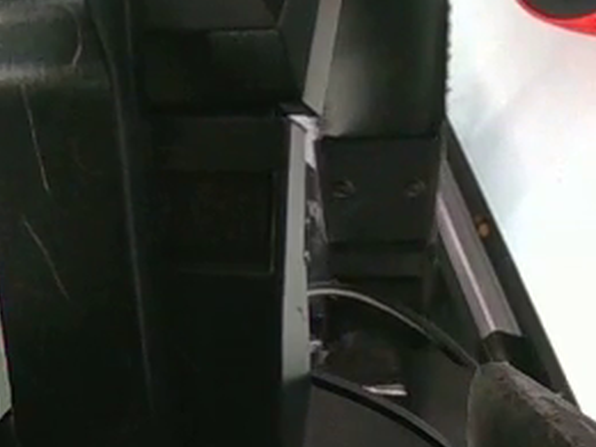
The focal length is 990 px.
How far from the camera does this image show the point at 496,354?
51.8 cm

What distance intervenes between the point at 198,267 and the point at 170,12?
23 millimetres

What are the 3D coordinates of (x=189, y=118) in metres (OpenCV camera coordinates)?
(-0.010, -0.009, 0.089)

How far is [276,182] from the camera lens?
0.088 m

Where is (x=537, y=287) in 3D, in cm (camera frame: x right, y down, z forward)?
(12.2, 3.3, 51.2)

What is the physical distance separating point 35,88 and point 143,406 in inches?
1.16

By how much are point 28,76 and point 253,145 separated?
20 millimetres

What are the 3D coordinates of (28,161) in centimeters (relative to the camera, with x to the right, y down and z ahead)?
(-2.4, -0.5, 8.5)

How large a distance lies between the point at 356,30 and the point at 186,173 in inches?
3.99

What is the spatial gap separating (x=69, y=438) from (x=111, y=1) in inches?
1.61

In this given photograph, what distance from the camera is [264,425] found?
91 millimetres

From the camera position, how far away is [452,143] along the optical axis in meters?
0.593

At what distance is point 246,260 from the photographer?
8.8 cm

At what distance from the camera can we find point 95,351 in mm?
88

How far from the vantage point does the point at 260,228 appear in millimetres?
88

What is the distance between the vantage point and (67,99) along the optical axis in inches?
3.25

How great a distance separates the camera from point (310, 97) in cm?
9.0

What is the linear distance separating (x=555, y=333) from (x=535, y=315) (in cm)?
2.3
